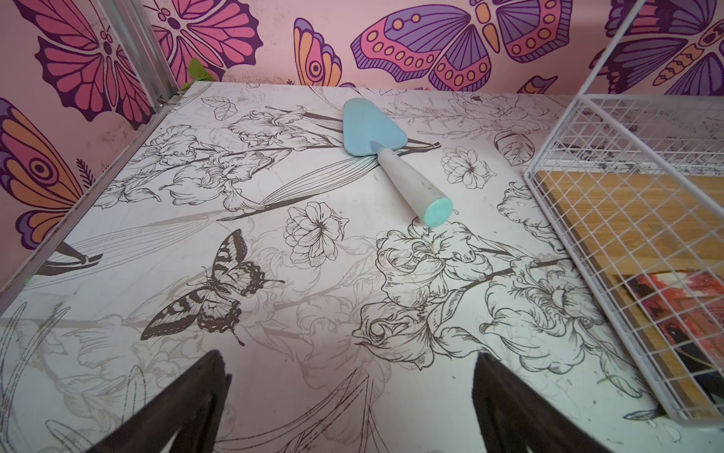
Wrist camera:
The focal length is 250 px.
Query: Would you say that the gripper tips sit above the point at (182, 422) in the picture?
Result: yes
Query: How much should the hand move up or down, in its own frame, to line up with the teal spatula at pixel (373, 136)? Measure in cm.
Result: 4.0 up
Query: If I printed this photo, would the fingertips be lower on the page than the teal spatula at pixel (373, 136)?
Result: yes
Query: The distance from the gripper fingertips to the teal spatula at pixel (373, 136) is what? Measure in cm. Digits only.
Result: 23.5
